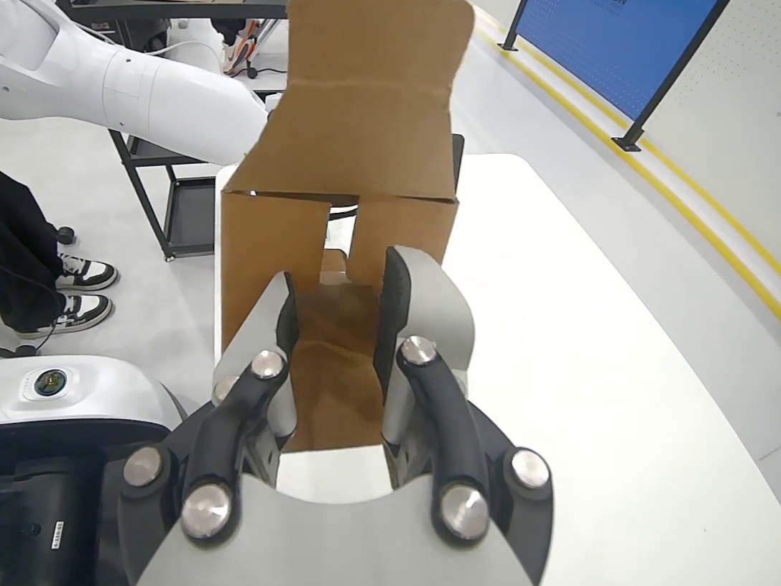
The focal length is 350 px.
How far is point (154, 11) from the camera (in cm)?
70.8
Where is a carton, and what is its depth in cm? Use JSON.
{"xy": [359, 125], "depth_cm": 9.8}
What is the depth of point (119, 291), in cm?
99.4
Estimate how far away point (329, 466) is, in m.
0.332
